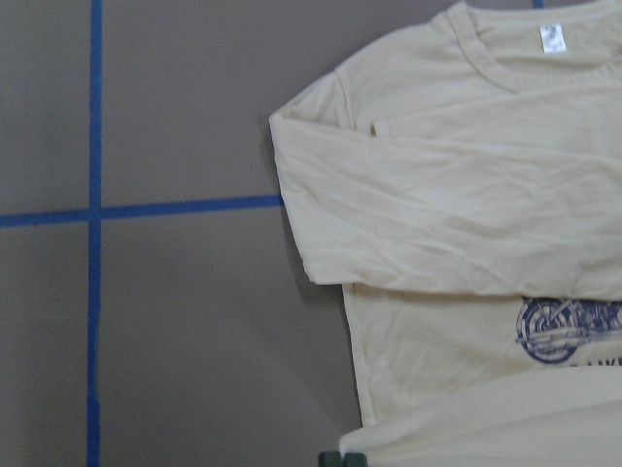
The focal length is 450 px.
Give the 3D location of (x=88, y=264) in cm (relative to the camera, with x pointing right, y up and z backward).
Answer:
(-17.8, -2.2, -36.1)

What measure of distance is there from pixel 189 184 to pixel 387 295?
0.185 m

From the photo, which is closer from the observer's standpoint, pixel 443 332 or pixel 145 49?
pixel 443 332

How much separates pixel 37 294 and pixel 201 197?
0.148m

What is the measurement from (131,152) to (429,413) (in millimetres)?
307

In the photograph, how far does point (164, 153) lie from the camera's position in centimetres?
37.9

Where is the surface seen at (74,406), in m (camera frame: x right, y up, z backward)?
(-0.179, -0.128, -0.341)

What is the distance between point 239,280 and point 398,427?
7.62 inches

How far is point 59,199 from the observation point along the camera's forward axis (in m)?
0.370

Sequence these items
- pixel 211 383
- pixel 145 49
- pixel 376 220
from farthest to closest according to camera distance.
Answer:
pixel 145 49, pixel 376 220, pixel 211 383

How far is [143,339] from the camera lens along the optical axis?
1.151 feet

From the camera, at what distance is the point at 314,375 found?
0.347 metres

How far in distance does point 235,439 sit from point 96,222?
0.203 meters

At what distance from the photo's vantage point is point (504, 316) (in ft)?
1.167

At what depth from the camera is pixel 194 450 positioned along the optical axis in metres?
0.337

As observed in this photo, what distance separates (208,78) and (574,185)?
32.4 centimetres

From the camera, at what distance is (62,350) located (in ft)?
1.142

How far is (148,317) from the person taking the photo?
354mm

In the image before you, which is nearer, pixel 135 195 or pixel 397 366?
pixel 397 366

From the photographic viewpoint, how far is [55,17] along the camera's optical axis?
0.401 m

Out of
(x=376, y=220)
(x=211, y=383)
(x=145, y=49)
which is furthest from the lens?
(x=145, y=49)

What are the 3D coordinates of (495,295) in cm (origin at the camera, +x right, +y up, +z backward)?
(14.5, -4.7, -35.8)

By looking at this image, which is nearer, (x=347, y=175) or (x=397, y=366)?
(x=397, y=366)
